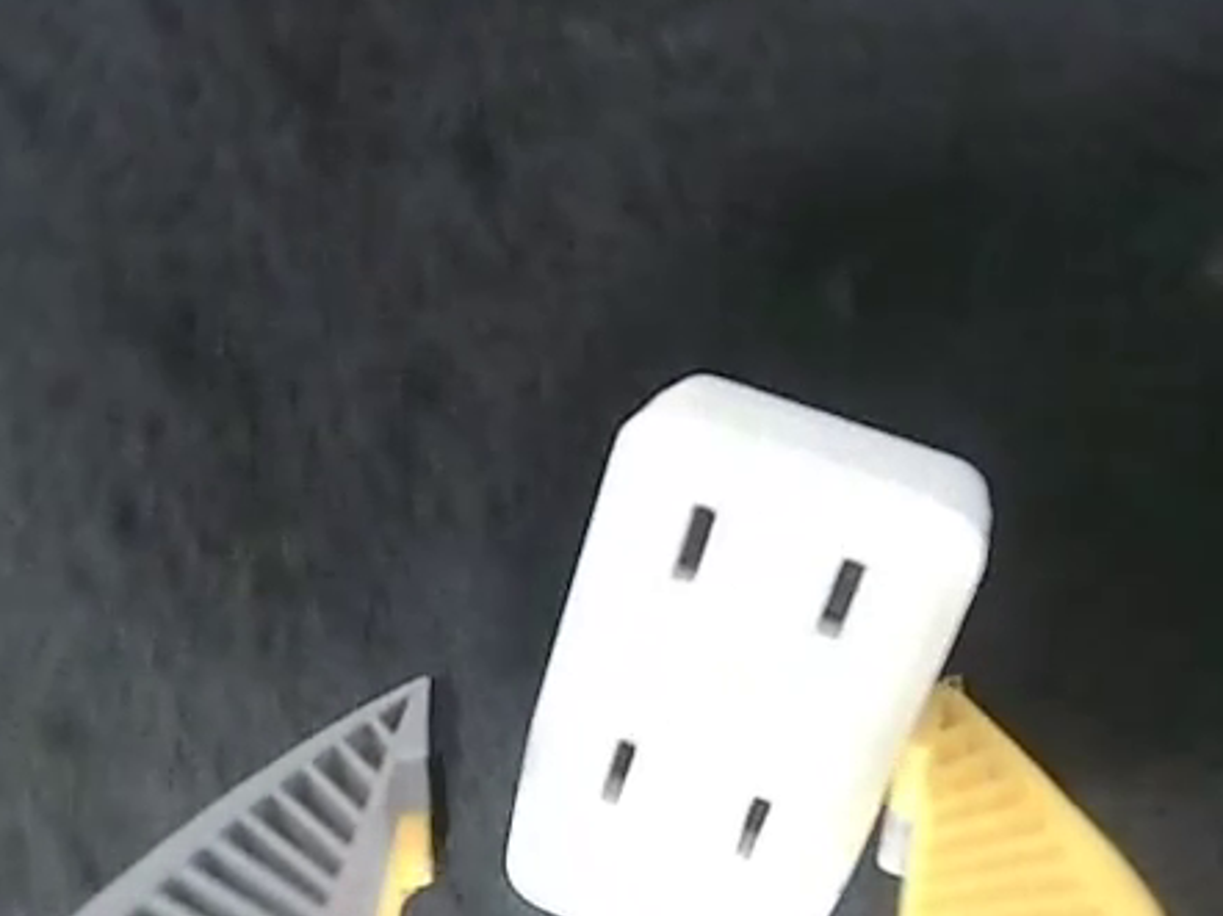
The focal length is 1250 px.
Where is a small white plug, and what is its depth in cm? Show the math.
Location: (776, 579)
Endpoints: (557, 642), (898, 756)
Size in pixels = sqrt((898 - 557)**2 + (756 - 642)**2) = 360 px
Actual size ~ 2.9 cm
Distance = focal length * actual size / size in pixels = 1250 * 2.9 / 360 = 10.1 cm
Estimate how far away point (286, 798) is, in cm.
11.0
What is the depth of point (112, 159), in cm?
14.3
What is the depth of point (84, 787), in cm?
16.4
